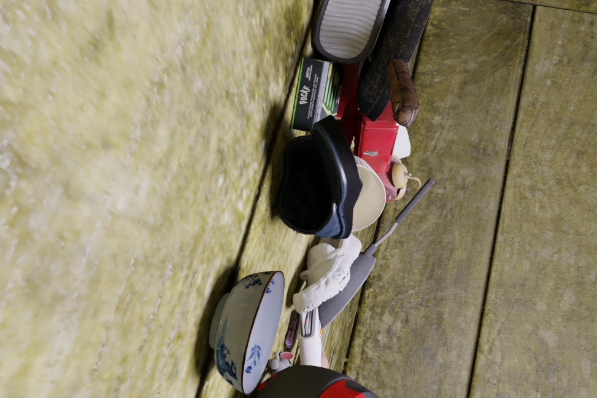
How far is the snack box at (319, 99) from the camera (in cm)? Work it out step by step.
Opposite edges: (317, 59), (307, 132)
True size ≈ 9.1 cm
Size in the image = √((317 − 307)² + (132 − 59)²) = 74 px
Focal length ≈ 560 px
Distance from the camera = focal length × true size / size in the image = 560 × 9.1 / 74 = 68.9 cm
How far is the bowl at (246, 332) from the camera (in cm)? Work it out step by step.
Opposite edges: (276, 270), (243, 394)
True size ≈ 11.8 cm
Size in the image = √((276 − 243)² + (394 − 270)²) = 128 px
Distance from the camera = focal length × true size / size in the image = 560 × 11.8 / 128 = 51.6 cm
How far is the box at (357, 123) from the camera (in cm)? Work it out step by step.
Opposite edges: (344, 70), (390, 165)
True size ≈ 16.0 cm
Size in the image = √((390 − 344)² + (165 − 70)²) = 106 px
Distance from the camera = focal length × true size / size in the image = 560 × 16.0 / 106 = 84.5 cm
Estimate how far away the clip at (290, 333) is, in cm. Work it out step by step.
Opposite edges: (295, 312), (286, 348)
True size ≈ 6.1 cm
Size in the image = √((295 − 286)² + (348 − 312)²) = 37 px
Distance from the camera = focal length × true size / size in the image = 560 × 6.1 / 37 = 92.3 cm
